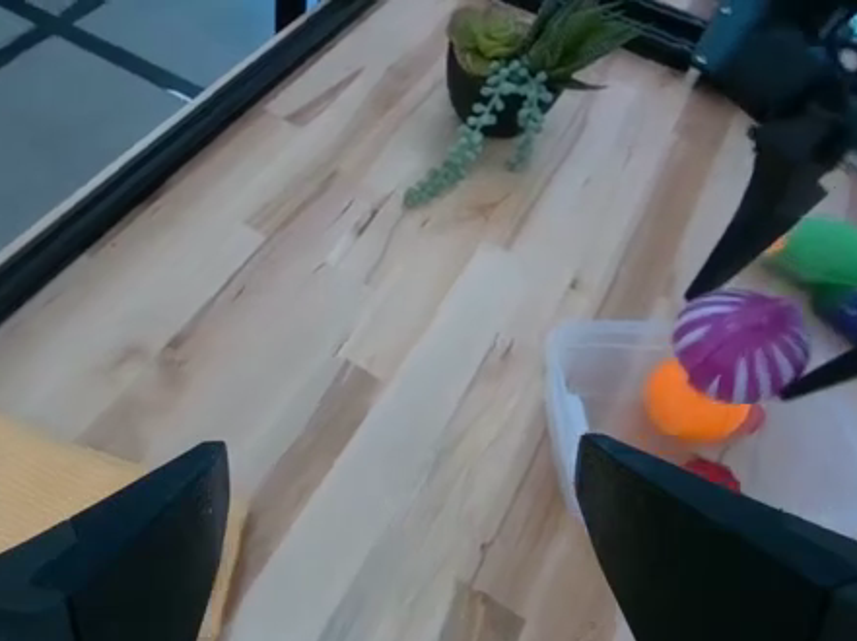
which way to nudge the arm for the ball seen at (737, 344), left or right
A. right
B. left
A

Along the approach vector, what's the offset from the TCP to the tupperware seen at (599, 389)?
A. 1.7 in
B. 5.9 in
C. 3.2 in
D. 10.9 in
D

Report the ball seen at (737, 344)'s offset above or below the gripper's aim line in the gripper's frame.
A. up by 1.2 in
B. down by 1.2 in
B

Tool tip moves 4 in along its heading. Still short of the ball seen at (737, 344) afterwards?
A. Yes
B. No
A

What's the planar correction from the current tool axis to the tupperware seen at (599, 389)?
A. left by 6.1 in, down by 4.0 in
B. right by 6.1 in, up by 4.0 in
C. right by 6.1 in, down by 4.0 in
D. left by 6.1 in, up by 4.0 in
C

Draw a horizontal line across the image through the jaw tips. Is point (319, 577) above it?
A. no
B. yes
A

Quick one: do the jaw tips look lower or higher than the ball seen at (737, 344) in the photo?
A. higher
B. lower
B

